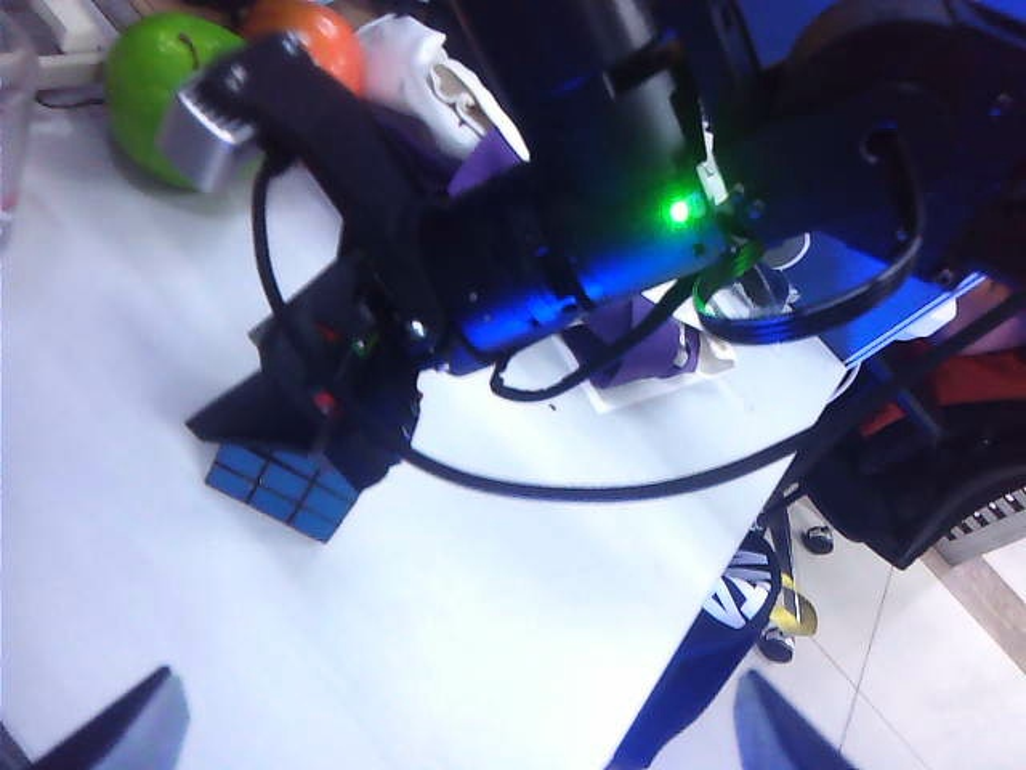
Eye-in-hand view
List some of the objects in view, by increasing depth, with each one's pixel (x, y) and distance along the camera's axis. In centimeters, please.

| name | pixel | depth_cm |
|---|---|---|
| clear plastic cup | [18, 58] | 26.7 |
| black office chair | [954, 477] | 116.1 |

